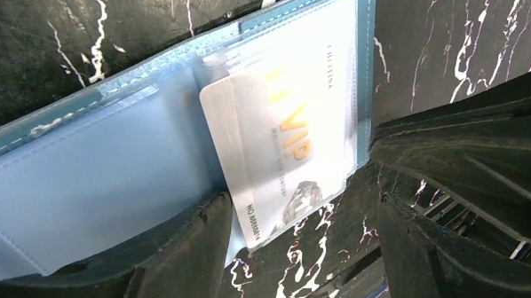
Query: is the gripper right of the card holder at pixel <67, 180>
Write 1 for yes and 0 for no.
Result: 1
